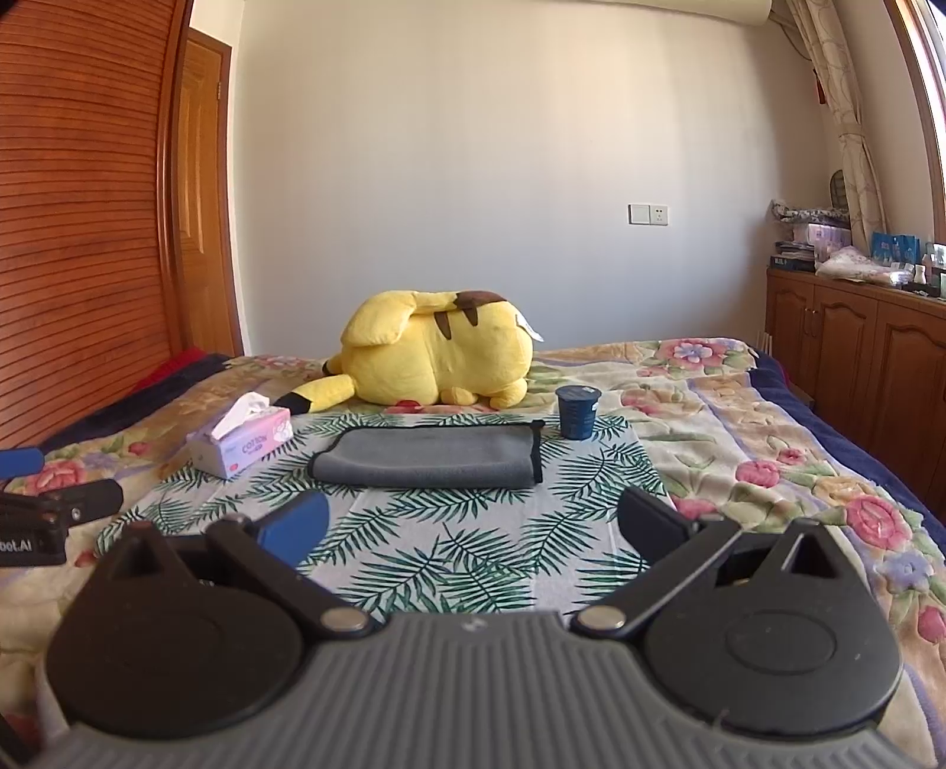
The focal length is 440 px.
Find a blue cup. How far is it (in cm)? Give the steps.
Location: (576, 398)
Endpoints: (579, 385), (579, 439)
Apparent size = 439 - 385 = 54 px
True size ≈ 7.9 cm
Depth = focal length × true size / apparent size = 440 × 7.9 / 54 = 64.4 cm
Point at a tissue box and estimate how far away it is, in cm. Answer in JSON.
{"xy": [222, 458], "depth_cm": 51.1}
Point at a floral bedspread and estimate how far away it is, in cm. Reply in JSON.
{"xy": [724, 449], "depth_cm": 58.1}
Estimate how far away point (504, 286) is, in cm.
176.9
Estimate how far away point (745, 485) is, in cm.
47.4
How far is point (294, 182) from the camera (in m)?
1.717
